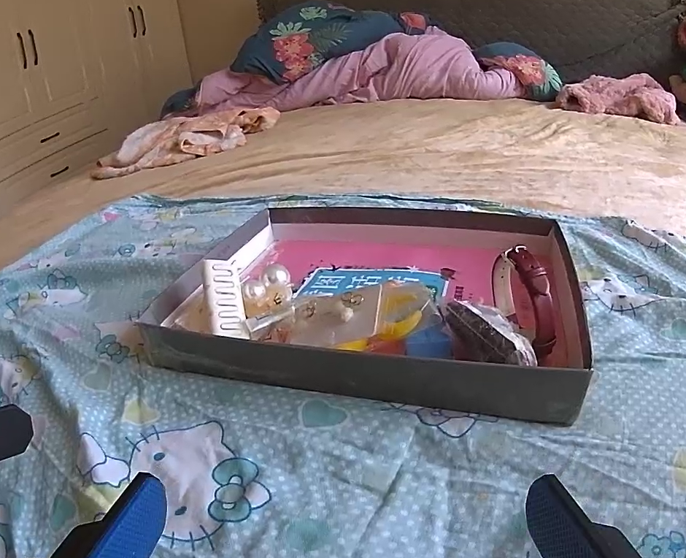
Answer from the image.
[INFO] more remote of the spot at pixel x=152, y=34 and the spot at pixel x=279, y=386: The spot at pixel x=152, y=34
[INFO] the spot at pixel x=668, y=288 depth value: 32.4 centimetres
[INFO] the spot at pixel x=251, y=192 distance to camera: 67.0 centimetres
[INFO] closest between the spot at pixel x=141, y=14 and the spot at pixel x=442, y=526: The spot at pixel x=442, y=526
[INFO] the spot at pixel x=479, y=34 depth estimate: 174.8 centimetres
